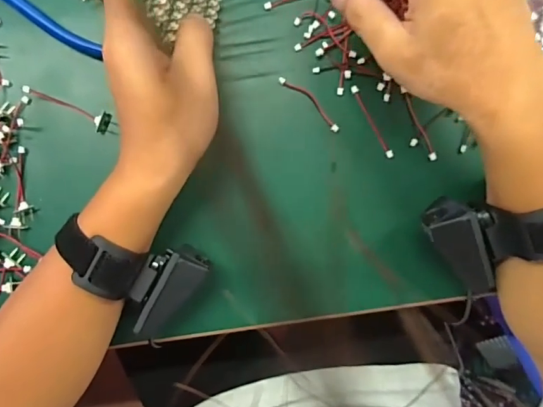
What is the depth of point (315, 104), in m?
0.314
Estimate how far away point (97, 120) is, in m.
0.309
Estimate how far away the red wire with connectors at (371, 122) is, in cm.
31.6
